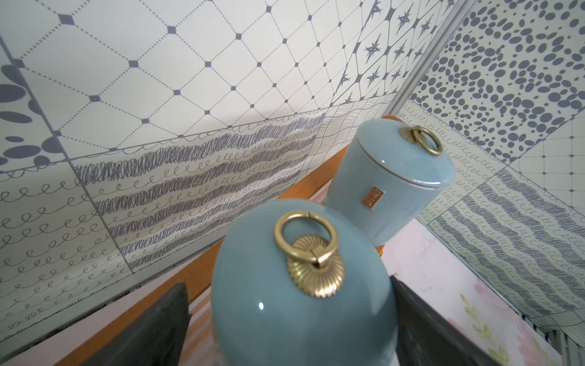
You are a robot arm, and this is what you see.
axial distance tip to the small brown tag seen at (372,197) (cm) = 7.2
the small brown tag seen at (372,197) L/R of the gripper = right
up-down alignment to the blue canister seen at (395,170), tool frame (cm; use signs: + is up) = 2.8
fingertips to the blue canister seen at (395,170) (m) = 0.103
